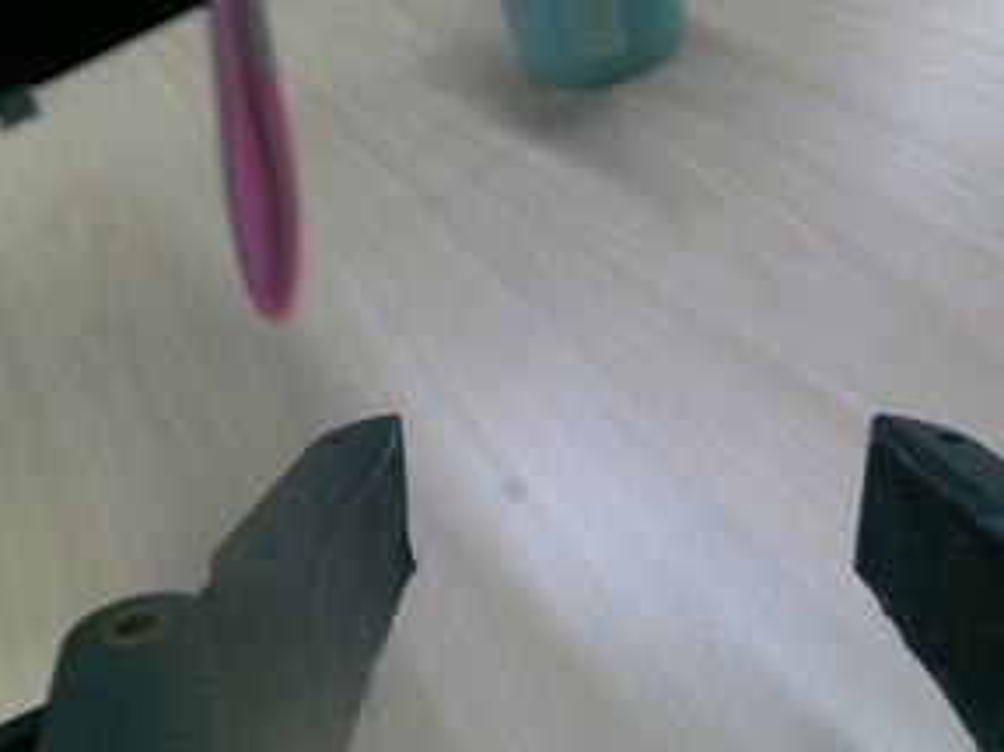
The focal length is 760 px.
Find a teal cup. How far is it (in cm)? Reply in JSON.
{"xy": [589, 43], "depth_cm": 26.6}
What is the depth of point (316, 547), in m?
0.071
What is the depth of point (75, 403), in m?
0.252
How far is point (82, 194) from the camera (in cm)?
34.0
